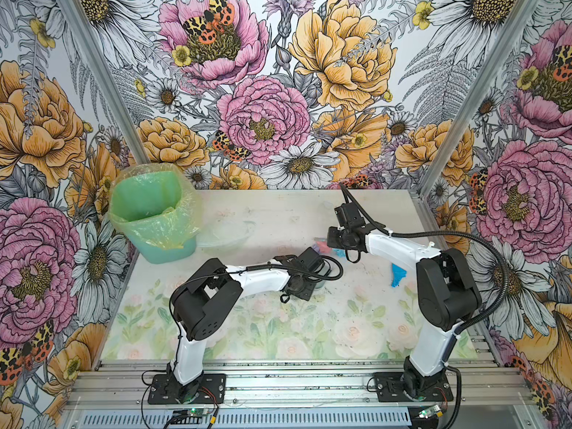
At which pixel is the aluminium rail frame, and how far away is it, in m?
(261, 394), 0.749 m
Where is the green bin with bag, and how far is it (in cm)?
(158, 206), 100.0 cm
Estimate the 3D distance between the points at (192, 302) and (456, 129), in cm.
106.4
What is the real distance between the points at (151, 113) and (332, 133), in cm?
65.3
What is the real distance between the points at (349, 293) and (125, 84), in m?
1.005
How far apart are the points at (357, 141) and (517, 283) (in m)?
0.678
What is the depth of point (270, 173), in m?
1.195
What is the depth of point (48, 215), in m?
0.676
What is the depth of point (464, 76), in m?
0.902
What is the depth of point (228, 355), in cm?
81.0
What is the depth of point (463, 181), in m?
1.022
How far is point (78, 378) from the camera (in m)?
0.778
